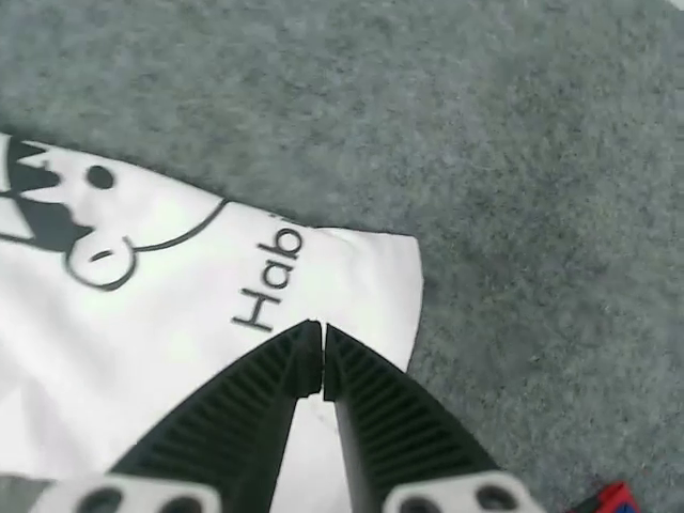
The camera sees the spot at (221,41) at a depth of 8.5 in.
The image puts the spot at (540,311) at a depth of 9.9 in.
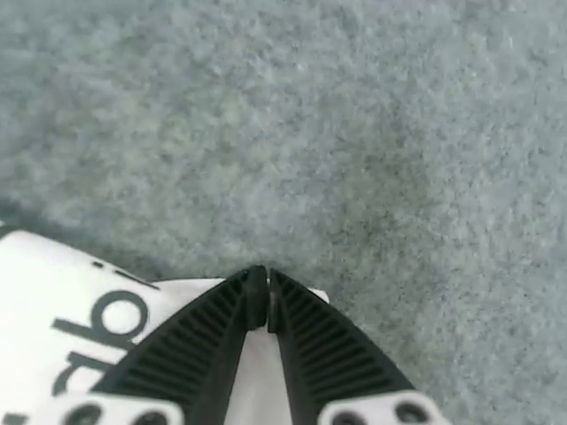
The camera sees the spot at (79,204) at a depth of 4.1 in.
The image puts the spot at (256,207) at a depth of 4.8 in.
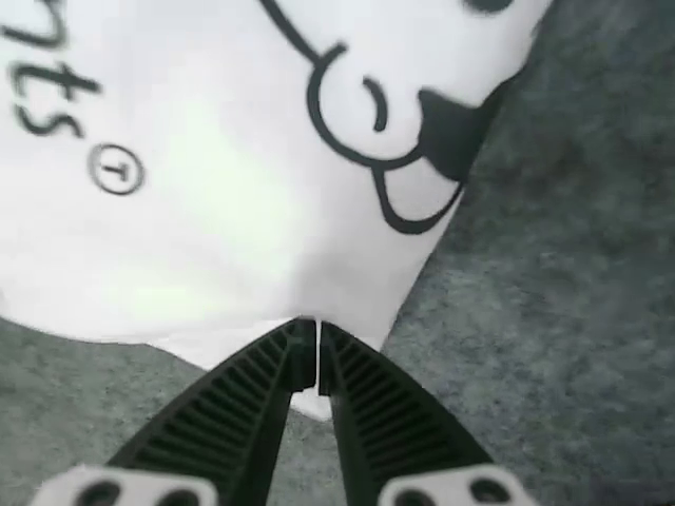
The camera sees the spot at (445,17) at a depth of 4.3 in.
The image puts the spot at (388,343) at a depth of 6.5 in.
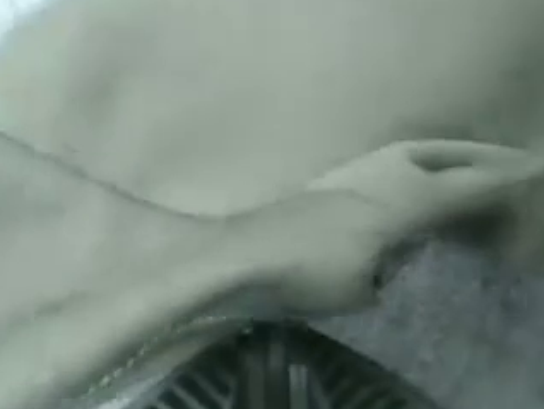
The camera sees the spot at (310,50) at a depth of 6.1 in.
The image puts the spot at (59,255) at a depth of 5.8 in.
